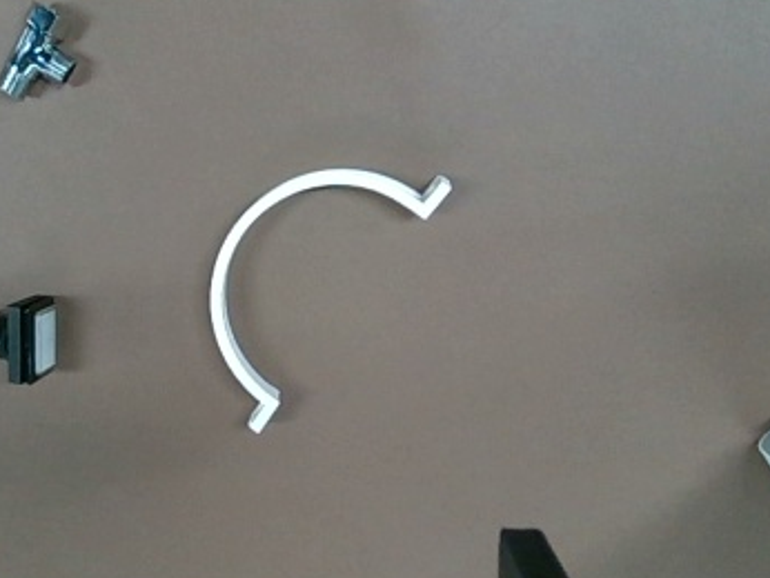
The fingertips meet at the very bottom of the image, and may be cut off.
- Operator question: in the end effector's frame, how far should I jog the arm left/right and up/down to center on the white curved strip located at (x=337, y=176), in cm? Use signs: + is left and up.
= -3.1, 6.0
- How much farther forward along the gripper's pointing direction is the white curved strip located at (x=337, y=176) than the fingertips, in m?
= 0.372
